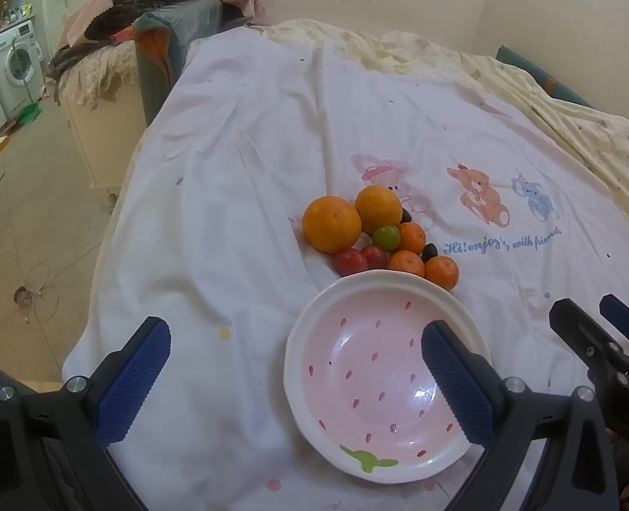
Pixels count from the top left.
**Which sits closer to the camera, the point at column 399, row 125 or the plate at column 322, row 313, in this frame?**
plate at column 322, row 313

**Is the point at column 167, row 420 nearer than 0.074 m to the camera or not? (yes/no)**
No.

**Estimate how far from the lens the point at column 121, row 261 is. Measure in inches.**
10.1

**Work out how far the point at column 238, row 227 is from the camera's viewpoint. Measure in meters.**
0.302

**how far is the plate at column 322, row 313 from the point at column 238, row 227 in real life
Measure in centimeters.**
12.6

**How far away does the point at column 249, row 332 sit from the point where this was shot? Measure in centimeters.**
23.6

